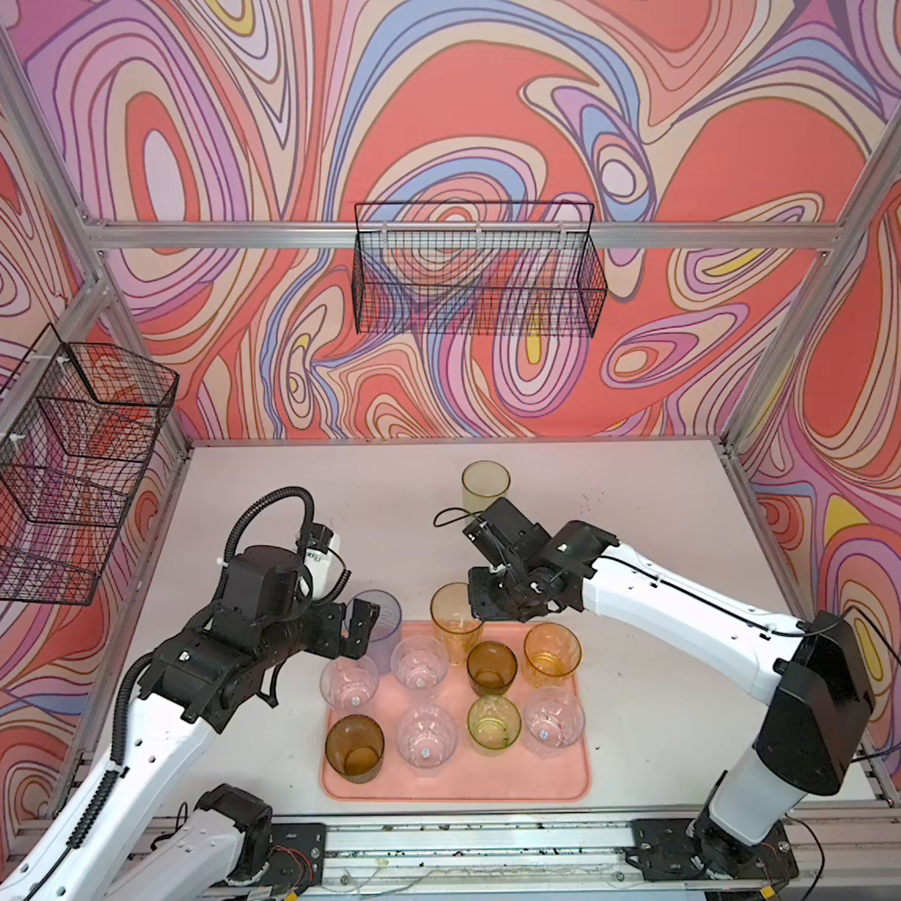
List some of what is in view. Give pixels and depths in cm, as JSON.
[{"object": "short bright green cup", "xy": [494, 722], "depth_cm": 85.1}, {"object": "clear cup", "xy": [553, 718], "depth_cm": 85.4}, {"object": "tall pale blue cup", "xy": [380, 651], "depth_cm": 84.9}, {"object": "short yellow cup", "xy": [551, 652], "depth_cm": 92.1}, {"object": "clear cup", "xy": [349, 685], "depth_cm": 88.4}, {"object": "pink plastic tray", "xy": [436, 730], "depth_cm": 83.1}]
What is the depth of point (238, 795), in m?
0.681
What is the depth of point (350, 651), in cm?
66.3
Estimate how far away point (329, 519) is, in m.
1.101
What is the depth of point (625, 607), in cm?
54.0
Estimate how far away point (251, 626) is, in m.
0.537
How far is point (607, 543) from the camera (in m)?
0.577
